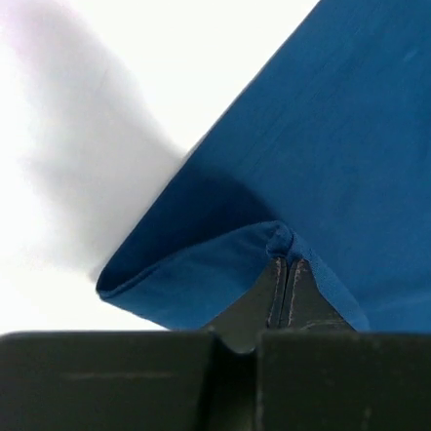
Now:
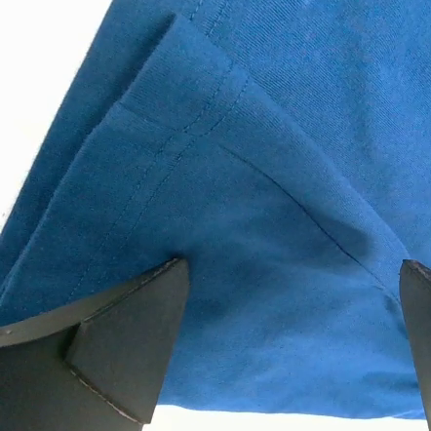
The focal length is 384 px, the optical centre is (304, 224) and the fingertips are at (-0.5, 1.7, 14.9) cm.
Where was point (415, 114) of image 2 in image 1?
out of view
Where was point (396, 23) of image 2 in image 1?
out of view
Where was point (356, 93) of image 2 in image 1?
[426, 125]
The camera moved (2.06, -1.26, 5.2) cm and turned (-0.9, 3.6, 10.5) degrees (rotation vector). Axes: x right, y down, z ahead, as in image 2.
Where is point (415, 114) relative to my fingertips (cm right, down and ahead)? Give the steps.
Same point in image 1: out of view, so can't triangulate
Depth ≈ 16.6 cm
Right of the camera = (x - centre x) * depth / focal length = (415 - 304) * 16.6 / 384 = 4.8 cm
Down from the camera = (y - centre y) * depth / focal length = (114 - 224) * 16.6 / 384 = -4.8 cm
From the fingertips = (right, down, depth) - fingertips = (4.8, -4.8, 16.6) - (-0.5, 1.7, 14.9) = (5.3, -6.5, 1.7) cm
Between the fingers? no
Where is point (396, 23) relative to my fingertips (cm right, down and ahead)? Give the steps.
Same point in image 1: out of view, so can't triangulate
Depth ≈ 14.0 cm
Right of the camera = (x - centre x) * depth / focal length = (396 - 304) * 14.0 / 384 = 3.4 cm
Down from the camera = (y - centre y) * depth / focal length = (23 - 224) * 14.0 / 384 = -7.3 cm
From the fingertips = (right, down, depth) - fingertips = (3.4, -7.3, 14.0) - (-0.5, 1.7, 14.9) = (3.9, -9.0, -0.9) cm
Between the fingers? no
